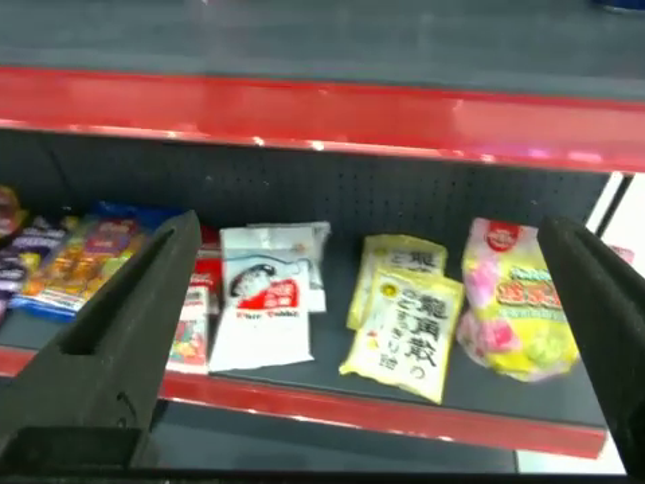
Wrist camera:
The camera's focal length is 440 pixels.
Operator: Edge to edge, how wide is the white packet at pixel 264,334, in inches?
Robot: Roughly 4.6 inches.
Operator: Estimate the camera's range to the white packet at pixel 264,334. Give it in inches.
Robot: Roughly 24.2 inches.
